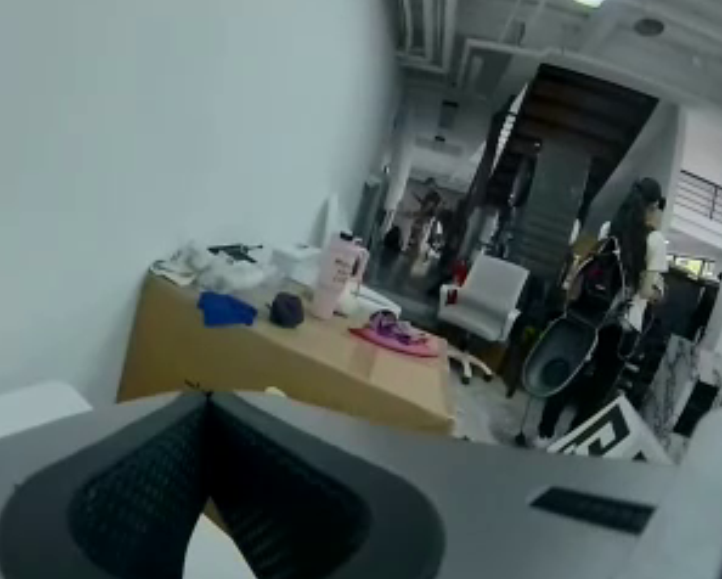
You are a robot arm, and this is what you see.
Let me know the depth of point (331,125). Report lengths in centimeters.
188.7 centimeters
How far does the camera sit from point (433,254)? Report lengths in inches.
176.9 inches
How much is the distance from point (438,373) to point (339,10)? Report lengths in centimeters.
158.9 centimeters
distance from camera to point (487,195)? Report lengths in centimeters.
437.3 centimeters
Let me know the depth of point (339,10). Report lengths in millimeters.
1475 millimeters
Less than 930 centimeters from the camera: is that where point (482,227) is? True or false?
true
